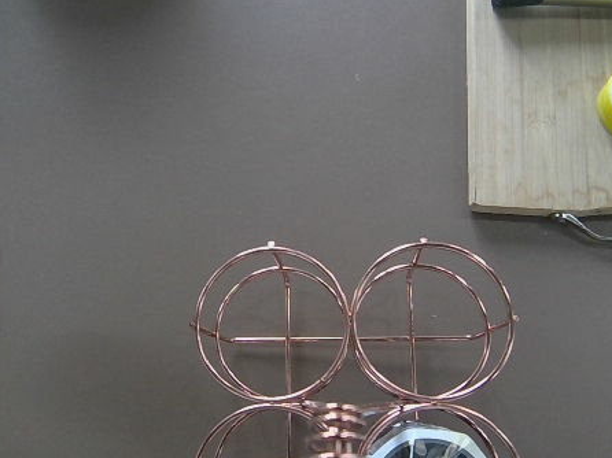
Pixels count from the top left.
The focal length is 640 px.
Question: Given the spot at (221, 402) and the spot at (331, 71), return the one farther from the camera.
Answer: the spot at (331, 71)

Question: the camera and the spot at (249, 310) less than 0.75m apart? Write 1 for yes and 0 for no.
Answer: 1

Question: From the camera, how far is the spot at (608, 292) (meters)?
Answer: around 0.484m

